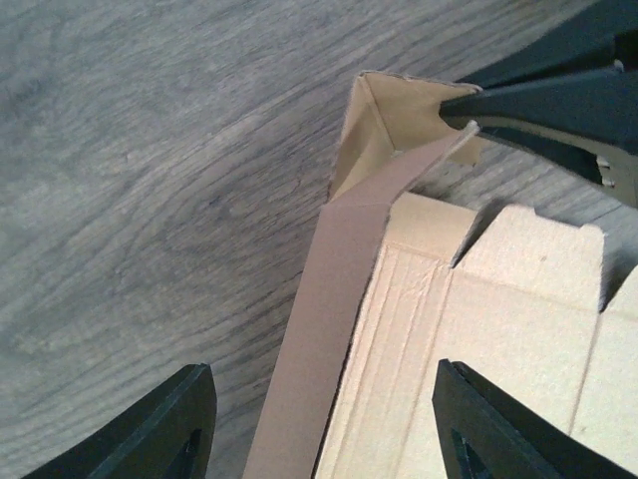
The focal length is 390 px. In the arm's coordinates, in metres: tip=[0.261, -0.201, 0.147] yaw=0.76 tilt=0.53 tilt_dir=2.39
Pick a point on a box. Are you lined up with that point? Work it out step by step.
Box: pixel (402, 291)
Where the gripper would land: (327, 368)
Gap right in the picture ≈ 0.041 m
Gap up in the picture ≈ 0.018 m
Picture right, in the arm's axes = (cos(yaw), sin(yaw)) = (cos(0.76), sin(0.76)) = (0.725, 0.689)
Picture up, in the arm's axes = (-sin(yaw), cos(yaw)) = (-0.689, 0.725)
Move = gap right × picture right + gap up × picture up = 0.041 × (0.725, 0.689) + 0.018 × (-0.689, 0.725) = (0.017, 0.041) m
Target = tip + move = (0.261, -0.201) + (0.017, 0.041) = (0.278, -0.160) m
Distance to move = √(0.017² + 0.041²) = 0.044 m
Lined up (within 0.02 m)? 0.044 ≥ 0.02, so no
